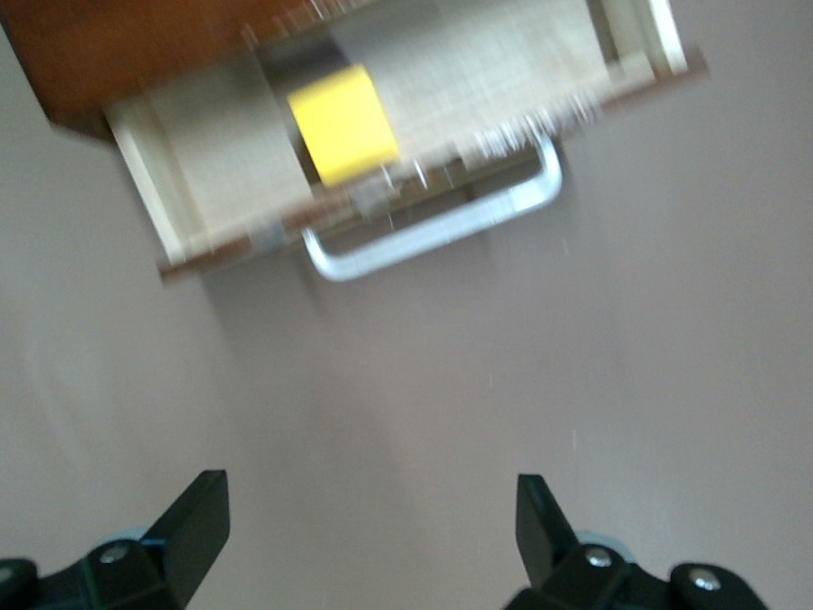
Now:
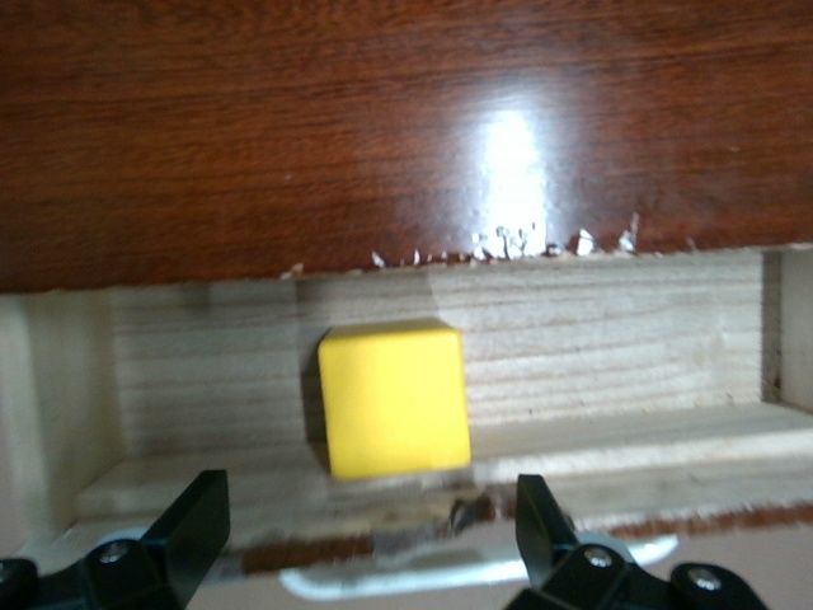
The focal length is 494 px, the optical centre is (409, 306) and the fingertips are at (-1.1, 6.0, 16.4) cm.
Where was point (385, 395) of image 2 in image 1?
[336, 125]
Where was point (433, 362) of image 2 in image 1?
[357, 96]
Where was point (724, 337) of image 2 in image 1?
[565, 36]
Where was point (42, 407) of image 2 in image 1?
[155, 184]
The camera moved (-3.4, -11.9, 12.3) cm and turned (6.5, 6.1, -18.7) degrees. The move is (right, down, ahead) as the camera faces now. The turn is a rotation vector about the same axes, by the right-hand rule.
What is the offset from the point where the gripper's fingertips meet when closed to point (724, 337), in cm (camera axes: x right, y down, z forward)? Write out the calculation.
In image 1: (565, 36)
Lens distortion: small
Corrected for the turn = (565, 36) rotated by (-6.5, -6.1, 18.7) degrees = (567, 161)
Shift in y = 161 - 337 = -176 px
Pixels from centre = 161 - 306 = -145 px
Depth = (focal length * move down - pixels from centre * move ahead) / shift = (494 * (-11.9) - (-145) * 12.3) / (-176) = (-5878.6 - (-1783.5)) / (-176) = -4095.1 / (-176) = 23.3 cm
Right of the camera: about 15.1 cm
Down from the camera: about 1.5 cm
Offset = (right, down, depth) - fingertips = (15.1, 1.5, 23.3) - (-1.1, 6.0, 16.4) = (16.2, -4.5, 6.9) cm
Between the fingers? no
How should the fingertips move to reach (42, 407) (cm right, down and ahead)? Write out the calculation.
In image 1: (155, 184)
Lens distortion: small
Corrected for the turn = (155, 184) rotated by (-6.5, -6.1, 18.7) degrees = (141, 151)
Shift in y = 151 - 407 = -256 px
Pixels from centre = 151 - 306 = -155 px
Depth = (focal length * move down - pixels from centre * move ahead) / shift = (494 * (-11.9) - (-155) * 12.3) / (-256) = (-5878.6 - (-1906.5)) / (-256) = -3972.1 / (-256) = 15.5 cm
Right of the camera: about -11.7 cm
Down from the camera: about 3.2 cm
Offset = (right, down, depth) - fingertips = (-11.7, 3.2, 15.5) - (-1.1, 6.0, 16.4) = (-10.6, -2.8, -0.9) cm
Between the fingers? no
